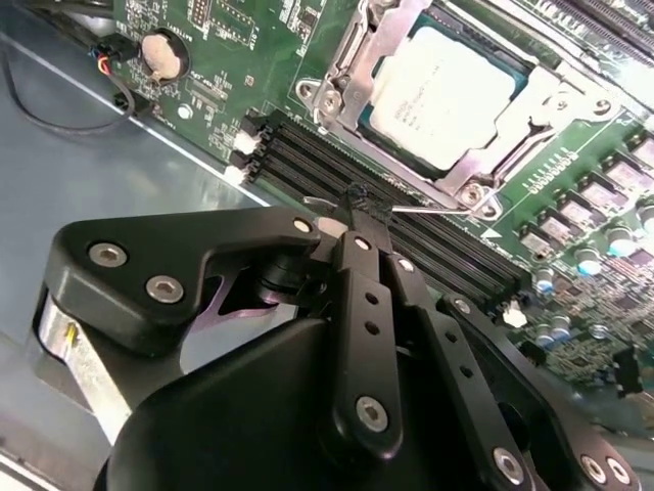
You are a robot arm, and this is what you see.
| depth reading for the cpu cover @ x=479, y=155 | 15.5 centimetres |
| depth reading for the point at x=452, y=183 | 16.6 centimetres |
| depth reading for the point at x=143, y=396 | 6.4 centimetres |
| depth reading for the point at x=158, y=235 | 8.3 centimetres |
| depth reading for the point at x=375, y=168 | 18.2 centimetres |
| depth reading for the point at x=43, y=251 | 15.5 centimetres |
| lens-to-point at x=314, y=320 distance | 8.8 centimetres |
